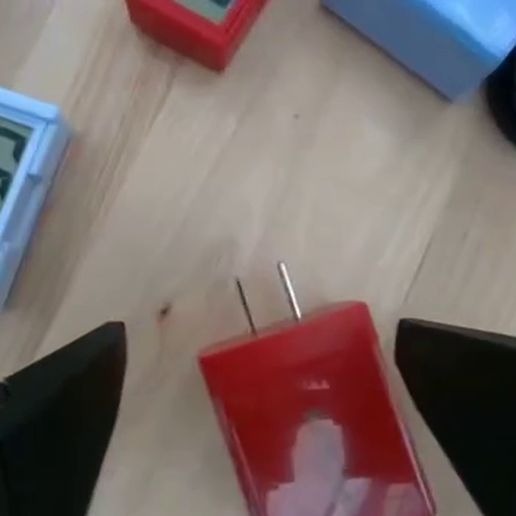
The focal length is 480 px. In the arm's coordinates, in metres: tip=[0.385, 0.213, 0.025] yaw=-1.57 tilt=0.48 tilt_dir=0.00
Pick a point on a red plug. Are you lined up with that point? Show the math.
Red plug: at (317, 414)
Where the gripper would land: (264, 340)
Offset right in the picture ≈ 0.013 m
Offset up in the picture ≈ -0.018 m
Picture right, in the arm's axes = (cos(yaw), sin(yaw)) = (cos(-1.57), sin(-1.57)) = (0.001, -1.000)
Picture up, in the arm's axes = (-sin(yaw), cos(yaw)) = (1.000, 0.001)
Move = offset right × picture right + offset up × picture up = 0.013 × (0.001, -1.000) + (-0.018) × (1.000, 0.001) = (-0.018, -0.013) m
Goal = tip + move = (0.385, 0.213) + (-0.018, -0.013) = (0.367, 0.200) m
Length of the move = √((-0.018)² + (-0.013)²) = 0.022 m
Lined up (within 0.02 m)? 0.022 ≥ 0.02, so no
